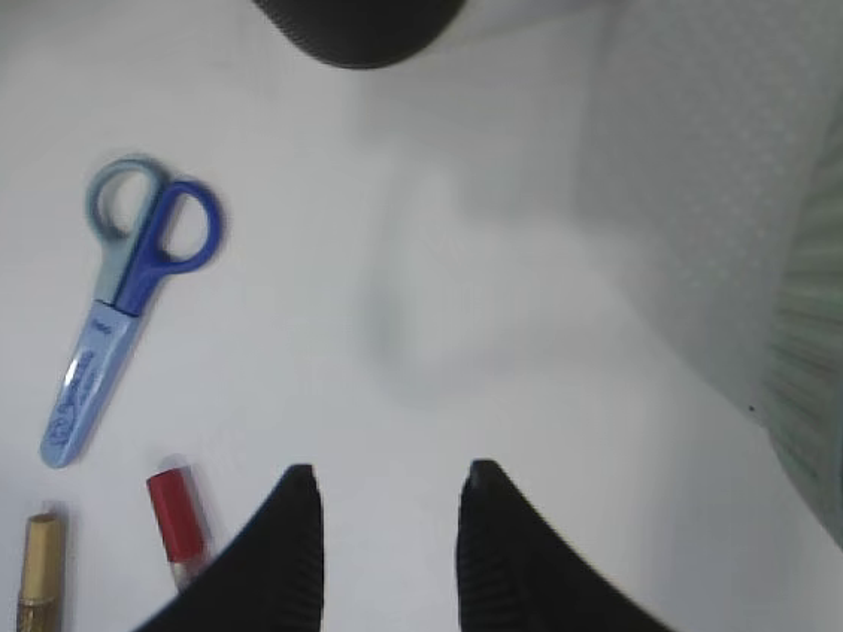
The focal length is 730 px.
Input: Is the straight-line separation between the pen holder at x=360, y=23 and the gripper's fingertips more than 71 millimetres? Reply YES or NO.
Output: YES
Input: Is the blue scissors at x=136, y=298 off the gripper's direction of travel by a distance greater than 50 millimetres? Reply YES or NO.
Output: YES
